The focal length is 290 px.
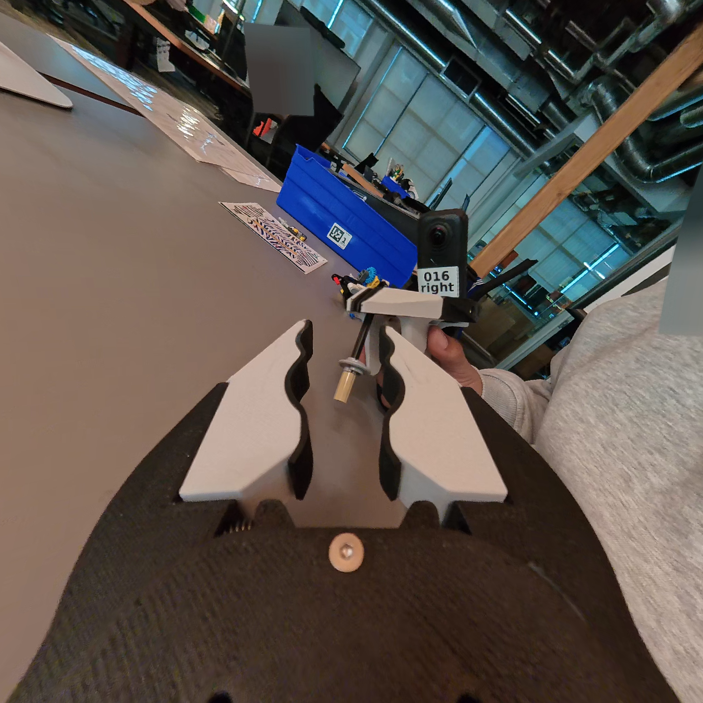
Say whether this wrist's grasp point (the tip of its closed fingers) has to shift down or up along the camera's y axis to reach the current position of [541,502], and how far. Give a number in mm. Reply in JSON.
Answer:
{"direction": "down", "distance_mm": 46}

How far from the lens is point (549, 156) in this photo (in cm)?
407.2

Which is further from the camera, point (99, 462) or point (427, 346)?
point (427, 346)

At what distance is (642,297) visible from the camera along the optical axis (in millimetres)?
302

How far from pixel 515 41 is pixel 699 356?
205.22 inches

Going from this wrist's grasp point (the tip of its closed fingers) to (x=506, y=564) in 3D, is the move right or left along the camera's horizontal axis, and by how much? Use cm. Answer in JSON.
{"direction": "right", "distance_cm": 2.6}

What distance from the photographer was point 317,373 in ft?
0.861

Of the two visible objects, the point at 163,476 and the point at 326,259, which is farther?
the point at 326,259

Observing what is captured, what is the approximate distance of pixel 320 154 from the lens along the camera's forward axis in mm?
3794

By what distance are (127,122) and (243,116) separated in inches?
96.53

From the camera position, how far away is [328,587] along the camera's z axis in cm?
4.6

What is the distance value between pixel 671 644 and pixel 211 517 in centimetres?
22.5

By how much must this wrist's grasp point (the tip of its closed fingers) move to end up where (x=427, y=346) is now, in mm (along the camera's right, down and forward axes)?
(58, 10, 70)

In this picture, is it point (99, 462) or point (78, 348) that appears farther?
point (78, 348)

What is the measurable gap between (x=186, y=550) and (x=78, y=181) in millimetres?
324

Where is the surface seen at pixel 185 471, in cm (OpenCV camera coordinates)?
(-3.8, 2.7, 6.7)

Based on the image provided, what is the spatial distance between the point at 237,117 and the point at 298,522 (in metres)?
2.965

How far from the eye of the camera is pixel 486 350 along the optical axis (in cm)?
447.5

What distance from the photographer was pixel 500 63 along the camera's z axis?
13.060 feet

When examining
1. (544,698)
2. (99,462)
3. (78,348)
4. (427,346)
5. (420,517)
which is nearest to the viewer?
(544,698)

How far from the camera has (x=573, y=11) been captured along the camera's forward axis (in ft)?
9.677

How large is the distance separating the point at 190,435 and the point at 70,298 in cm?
15.7

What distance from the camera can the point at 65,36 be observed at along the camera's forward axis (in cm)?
267.6

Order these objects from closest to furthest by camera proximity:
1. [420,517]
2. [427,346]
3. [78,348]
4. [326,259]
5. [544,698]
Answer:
1. [544,698]
2. [420,517]
3. [78,348]
4. [427,346]
5. [326,259]

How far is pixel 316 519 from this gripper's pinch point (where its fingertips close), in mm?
111

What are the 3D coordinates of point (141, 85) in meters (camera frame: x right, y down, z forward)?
(-0.387, -0.490, 0.544)

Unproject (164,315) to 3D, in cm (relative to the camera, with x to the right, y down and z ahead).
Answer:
(-12.7, -2.5, 20.1)
